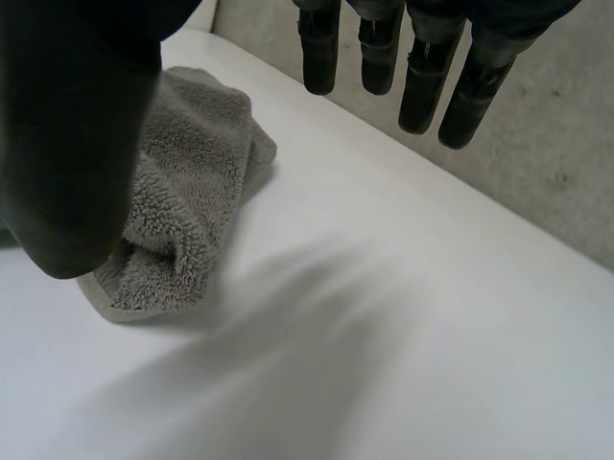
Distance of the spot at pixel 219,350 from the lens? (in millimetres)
Roughly 196 mm from the viewpoint.
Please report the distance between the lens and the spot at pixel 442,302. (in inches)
The spot at pixel 442,302 sits about 11.7 in away.
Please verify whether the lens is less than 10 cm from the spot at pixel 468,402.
No
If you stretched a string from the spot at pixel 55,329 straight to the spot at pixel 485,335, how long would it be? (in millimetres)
Around 278 mm, point to point.
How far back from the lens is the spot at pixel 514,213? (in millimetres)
I'd say 576 mm.
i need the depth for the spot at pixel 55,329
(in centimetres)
It's roughly 17.7 cm from the lens.
